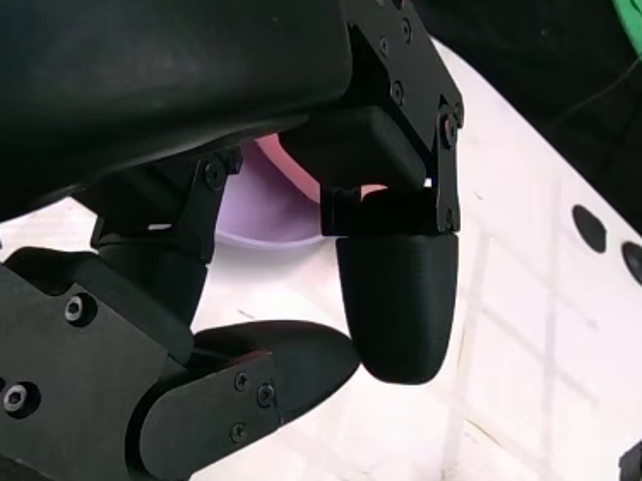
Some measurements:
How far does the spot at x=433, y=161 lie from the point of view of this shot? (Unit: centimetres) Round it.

approximately 14 cm

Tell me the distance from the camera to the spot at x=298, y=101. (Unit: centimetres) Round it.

approximately 8 cm

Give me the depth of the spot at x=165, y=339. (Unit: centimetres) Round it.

approximately 10 cm

